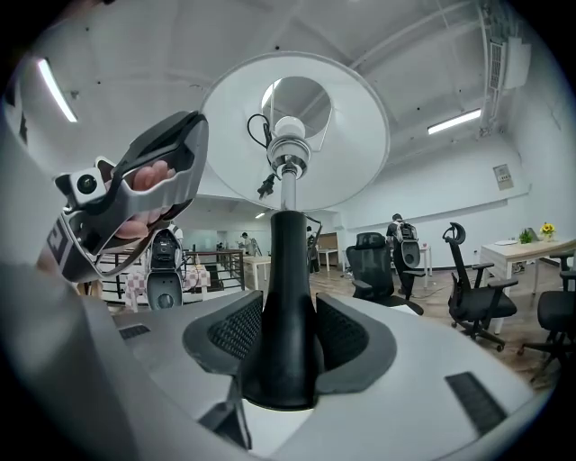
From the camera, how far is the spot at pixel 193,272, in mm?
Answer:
The spot at pixel 193,272 sits about 1524 millimetres away.
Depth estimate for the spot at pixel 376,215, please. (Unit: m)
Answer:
That's 3.855 metres.
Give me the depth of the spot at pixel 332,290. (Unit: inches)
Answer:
Roughly 111.5 inches from the viewpoint.
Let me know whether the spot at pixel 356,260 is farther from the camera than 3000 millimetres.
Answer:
No.
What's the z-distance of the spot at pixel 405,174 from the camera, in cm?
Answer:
Approximately 301.6 centimetres.
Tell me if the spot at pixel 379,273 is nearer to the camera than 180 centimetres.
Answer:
Yes.
